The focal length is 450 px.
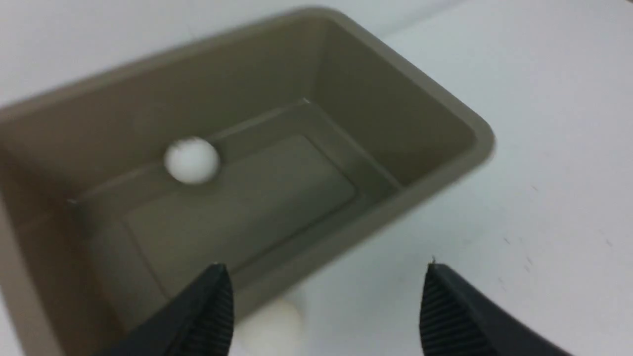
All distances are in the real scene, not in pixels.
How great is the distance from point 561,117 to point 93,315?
478 millimetres

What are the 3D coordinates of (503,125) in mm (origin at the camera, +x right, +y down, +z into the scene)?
(193, -61, 470)

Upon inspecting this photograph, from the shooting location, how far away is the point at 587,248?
1.252 ft

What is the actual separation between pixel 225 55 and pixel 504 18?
42.3cm

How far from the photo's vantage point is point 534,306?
0.344 meters

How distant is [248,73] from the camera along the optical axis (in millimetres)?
398

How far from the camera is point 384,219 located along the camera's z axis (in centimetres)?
27.5

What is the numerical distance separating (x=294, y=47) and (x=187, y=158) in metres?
0.143

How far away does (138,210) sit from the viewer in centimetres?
36.7

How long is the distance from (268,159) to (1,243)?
8.76 inches

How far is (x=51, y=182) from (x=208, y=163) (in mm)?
116

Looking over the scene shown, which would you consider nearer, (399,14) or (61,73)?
(61,73)

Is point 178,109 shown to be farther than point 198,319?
Yes

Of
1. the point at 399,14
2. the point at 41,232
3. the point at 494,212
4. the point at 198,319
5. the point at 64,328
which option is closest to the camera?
the point at 198,319

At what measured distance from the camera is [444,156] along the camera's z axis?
0.358 m

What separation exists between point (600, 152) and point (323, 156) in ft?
0.936

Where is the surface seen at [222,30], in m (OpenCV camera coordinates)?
(-0.083, -0.132, 0.386)

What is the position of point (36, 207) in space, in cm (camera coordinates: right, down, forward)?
(-19.6, 1.7, 31.2)

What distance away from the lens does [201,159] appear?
37.3 cm

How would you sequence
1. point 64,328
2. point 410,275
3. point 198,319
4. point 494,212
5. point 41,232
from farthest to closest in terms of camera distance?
point 494,212
point 410,275
point 41,232
point 64,328
point 198,319

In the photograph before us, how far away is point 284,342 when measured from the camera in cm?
31.0

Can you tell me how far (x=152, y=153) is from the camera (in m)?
0.387

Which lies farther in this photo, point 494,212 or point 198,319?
point 494,212
